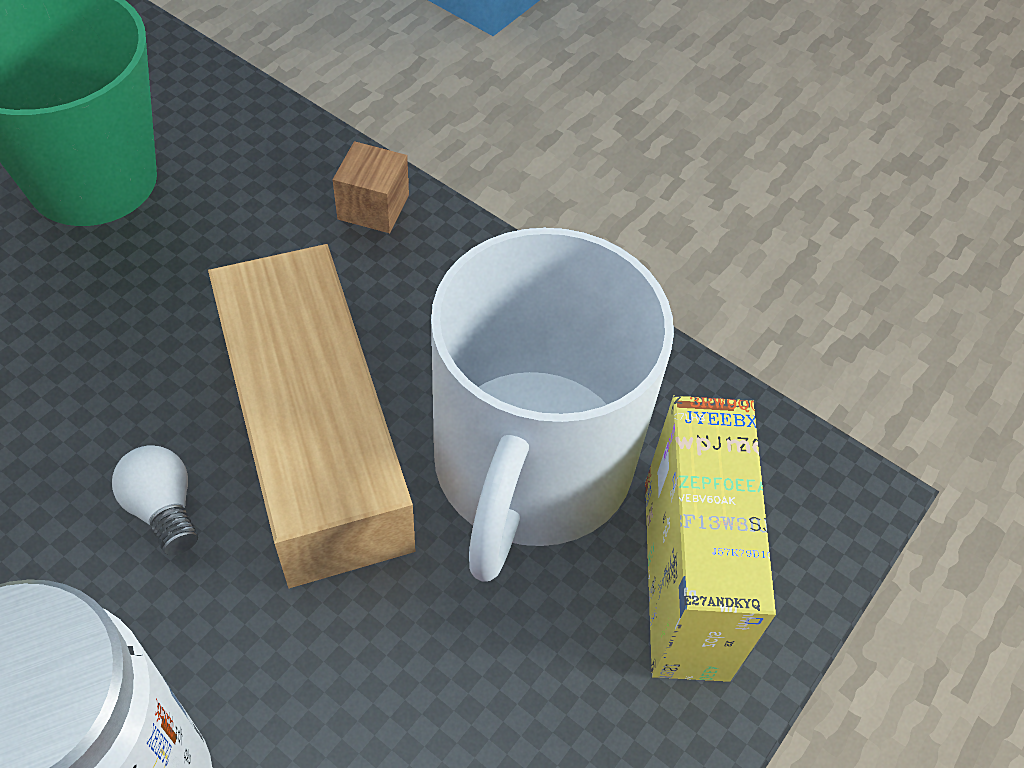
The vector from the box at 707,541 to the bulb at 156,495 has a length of 20.2 centimetres.
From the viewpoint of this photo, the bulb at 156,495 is 39.5 centimetres away.
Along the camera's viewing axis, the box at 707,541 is 34.8 centimetres out.
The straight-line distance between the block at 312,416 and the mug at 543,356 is 10.5 centimetres.
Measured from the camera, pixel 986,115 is 172.1 centimetres away.
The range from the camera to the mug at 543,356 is 44.8 centimetres.
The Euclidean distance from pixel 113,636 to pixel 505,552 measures 15.3 centimetres.
